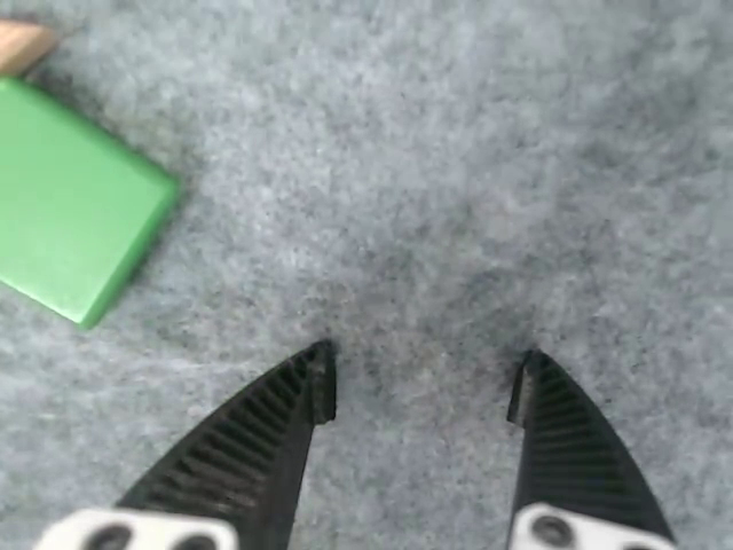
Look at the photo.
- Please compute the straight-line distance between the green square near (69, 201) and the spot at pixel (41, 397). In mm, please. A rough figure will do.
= 50
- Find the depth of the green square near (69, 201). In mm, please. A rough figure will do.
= 96
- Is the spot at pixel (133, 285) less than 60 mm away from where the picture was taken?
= No.
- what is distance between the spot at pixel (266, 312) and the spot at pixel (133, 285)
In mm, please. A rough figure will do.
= 29
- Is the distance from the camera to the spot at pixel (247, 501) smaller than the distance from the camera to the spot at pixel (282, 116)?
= Yes.
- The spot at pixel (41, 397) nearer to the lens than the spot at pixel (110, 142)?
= No.
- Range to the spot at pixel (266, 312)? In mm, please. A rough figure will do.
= 115
